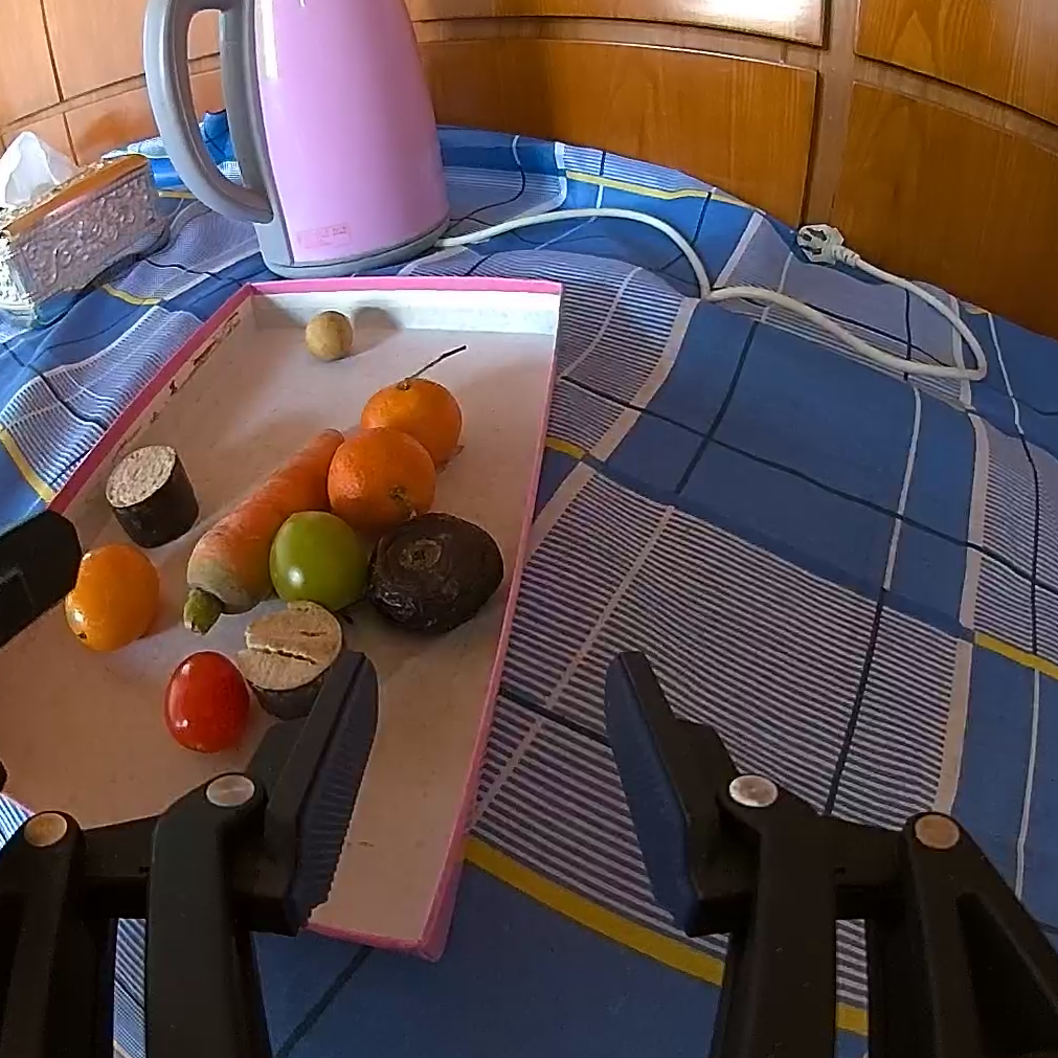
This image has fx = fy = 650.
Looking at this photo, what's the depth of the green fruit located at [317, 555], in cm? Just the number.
19.0

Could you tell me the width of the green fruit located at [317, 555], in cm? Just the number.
3.2

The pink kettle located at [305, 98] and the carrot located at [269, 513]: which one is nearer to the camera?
carrot

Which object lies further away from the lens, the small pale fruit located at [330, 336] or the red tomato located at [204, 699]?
small pale fruit

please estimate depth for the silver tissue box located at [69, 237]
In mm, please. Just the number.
423

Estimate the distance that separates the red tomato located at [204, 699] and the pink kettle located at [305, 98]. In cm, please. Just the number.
33.2

